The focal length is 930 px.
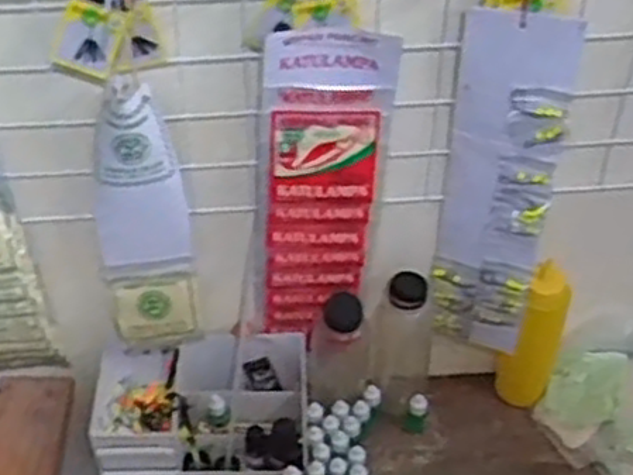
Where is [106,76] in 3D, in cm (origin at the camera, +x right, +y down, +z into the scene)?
(-18.0, -13.8, 79.5)

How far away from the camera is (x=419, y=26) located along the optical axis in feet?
2.645

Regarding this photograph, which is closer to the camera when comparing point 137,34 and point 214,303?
point 137,34

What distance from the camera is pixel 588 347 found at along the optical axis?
42.68 inches

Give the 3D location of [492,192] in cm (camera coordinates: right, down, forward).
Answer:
(16.6, -4.3, 90.1)

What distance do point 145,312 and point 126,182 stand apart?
0.574 feet

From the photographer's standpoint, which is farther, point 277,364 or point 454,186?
point 277,364

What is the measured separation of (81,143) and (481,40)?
367mm

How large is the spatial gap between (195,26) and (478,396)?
0.561 meters

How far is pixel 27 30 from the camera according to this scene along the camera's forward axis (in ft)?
2.617

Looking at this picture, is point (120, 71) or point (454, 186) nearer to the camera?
point (120, 71)

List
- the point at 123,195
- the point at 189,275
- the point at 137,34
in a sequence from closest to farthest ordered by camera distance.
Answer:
1. the point at 137,34
2. the point at 123,195
3. the point at 189,275

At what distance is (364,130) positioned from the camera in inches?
33.12

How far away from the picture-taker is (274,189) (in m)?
0.878

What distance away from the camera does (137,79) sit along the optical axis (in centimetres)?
81.3

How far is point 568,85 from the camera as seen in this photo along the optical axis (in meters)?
0.850

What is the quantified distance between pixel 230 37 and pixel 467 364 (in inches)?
20.40

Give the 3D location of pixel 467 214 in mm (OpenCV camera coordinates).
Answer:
(147, -22, 932)

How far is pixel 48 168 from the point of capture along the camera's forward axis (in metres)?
0.864

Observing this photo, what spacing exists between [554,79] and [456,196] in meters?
0.151

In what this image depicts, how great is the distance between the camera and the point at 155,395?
0.994 metres

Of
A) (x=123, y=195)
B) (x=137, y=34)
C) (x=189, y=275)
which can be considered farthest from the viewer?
(x=189, y=275)

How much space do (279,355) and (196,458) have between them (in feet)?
0.479
